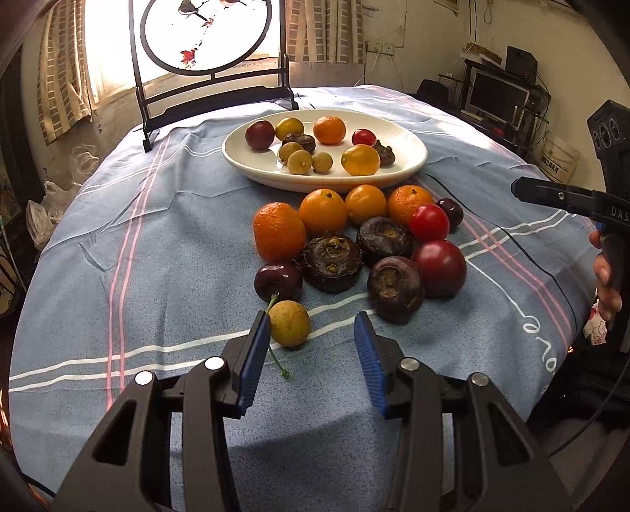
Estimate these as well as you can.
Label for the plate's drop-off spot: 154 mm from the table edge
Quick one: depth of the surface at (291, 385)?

0.115 metres

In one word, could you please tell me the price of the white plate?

Unknown

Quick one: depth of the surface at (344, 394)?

0.107 metres

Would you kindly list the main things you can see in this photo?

There is a cloth-covered table with assorted fruit, a white plate, a black metal frame, gripper jaws, curtains, and a monitor and speaker in the background.

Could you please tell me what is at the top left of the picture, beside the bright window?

A patterned curtain

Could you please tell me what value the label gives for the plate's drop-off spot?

The label gives 154 mm from the table edge.

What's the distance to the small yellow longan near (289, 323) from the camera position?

0.123 metres

